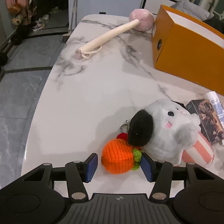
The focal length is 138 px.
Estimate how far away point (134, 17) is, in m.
0.324
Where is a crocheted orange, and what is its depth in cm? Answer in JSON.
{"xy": [117, 158], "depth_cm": 12.9}
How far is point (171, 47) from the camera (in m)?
0.222
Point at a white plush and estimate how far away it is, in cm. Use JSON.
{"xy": [165, 132], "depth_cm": 13.4}
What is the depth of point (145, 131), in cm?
13.0
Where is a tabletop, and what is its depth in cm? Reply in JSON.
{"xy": [91, 92], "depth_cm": 22.4}
